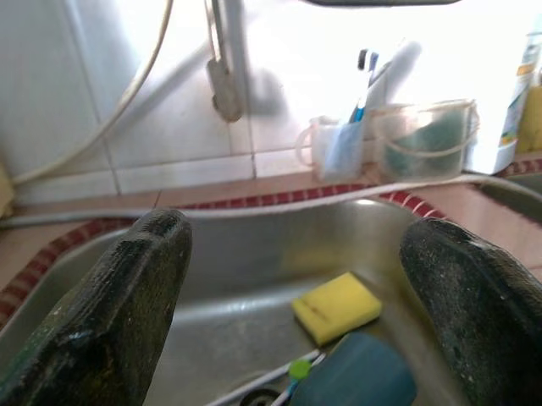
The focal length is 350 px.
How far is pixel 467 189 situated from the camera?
40.5 centimetres

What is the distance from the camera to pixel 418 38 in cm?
45.3

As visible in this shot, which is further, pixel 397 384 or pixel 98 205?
pixel 98 205

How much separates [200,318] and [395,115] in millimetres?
349

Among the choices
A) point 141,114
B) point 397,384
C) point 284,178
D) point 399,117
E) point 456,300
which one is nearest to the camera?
point 456,300

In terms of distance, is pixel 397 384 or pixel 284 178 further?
pixel 284 178

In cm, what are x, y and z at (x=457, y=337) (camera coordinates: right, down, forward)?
(4.1, 3.1, 7.6)

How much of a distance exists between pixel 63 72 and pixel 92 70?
0.110 ft

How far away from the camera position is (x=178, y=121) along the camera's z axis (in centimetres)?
44.4

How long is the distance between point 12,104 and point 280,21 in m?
0.339

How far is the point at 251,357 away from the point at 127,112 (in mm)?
338

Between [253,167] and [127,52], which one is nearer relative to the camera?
[127,52]

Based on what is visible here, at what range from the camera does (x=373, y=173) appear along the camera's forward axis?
1.468 feet

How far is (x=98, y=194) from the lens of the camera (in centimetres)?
46.2

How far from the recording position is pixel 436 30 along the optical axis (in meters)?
0.453

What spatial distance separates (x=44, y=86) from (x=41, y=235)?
178 millimetres

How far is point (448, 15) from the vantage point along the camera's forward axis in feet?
1.466

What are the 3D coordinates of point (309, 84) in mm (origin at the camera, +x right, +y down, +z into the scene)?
(46, -156, 454)

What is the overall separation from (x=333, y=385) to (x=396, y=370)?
0.057 metres

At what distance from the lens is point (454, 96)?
1.446ft

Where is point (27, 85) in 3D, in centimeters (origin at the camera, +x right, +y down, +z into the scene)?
(-29.4, -13.7, 40.1)

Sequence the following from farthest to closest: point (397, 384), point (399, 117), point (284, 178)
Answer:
point (284, 178)
point (399, 117)
point (397, 384)

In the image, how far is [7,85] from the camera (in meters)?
0.398
